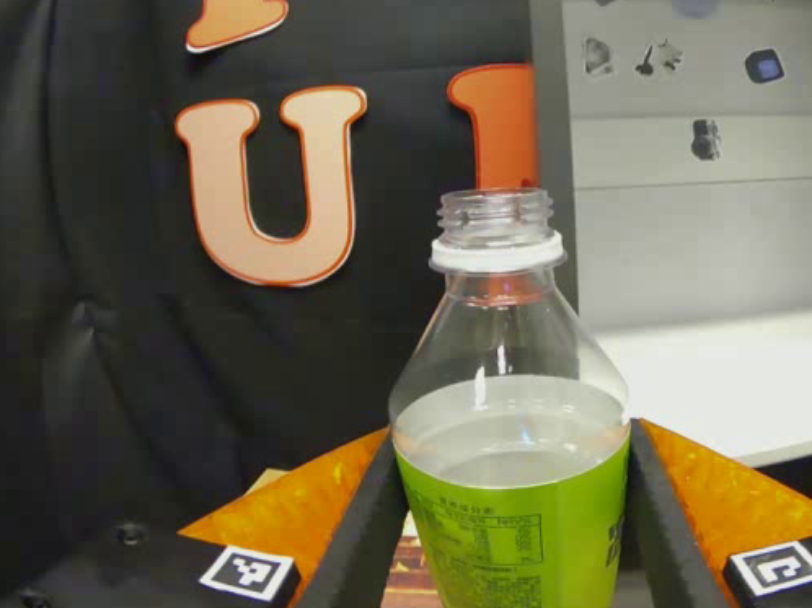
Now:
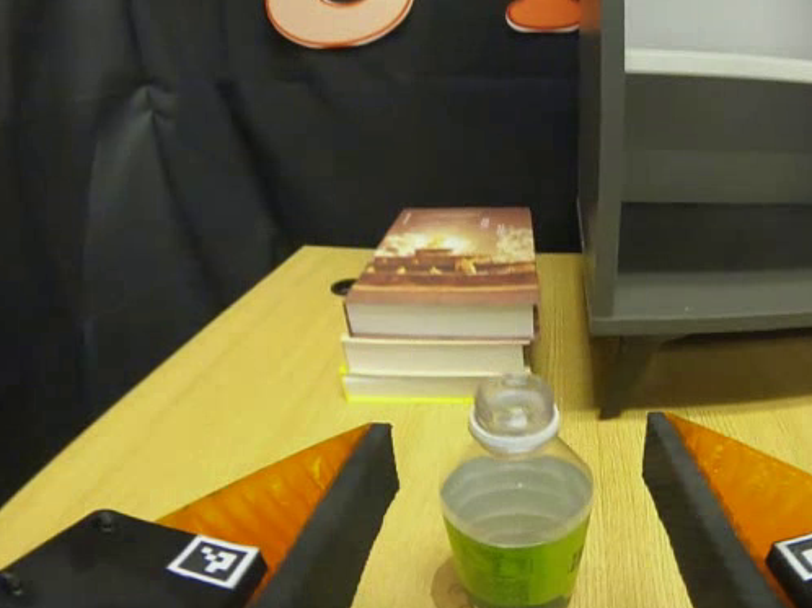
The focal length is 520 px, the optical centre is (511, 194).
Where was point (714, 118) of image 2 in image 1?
hidden
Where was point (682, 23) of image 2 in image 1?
[646, 288]
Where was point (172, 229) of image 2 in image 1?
[132, 443]
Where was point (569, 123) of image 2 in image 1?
hidden
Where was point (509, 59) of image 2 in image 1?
hidden
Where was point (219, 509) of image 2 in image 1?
on the gripper
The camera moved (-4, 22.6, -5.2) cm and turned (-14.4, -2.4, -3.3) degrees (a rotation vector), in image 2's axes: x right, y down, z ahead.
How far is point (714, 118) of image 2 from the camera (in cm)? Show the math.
Same point in image 1: hidden, so can't triangulate
Depth ≈ 60.5 cm
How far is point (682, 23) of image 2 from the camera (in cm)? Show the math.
Same point in image 1: (646, 288)
Lens distortion: too large to triangulate
Depth ≈ 58.6 cm
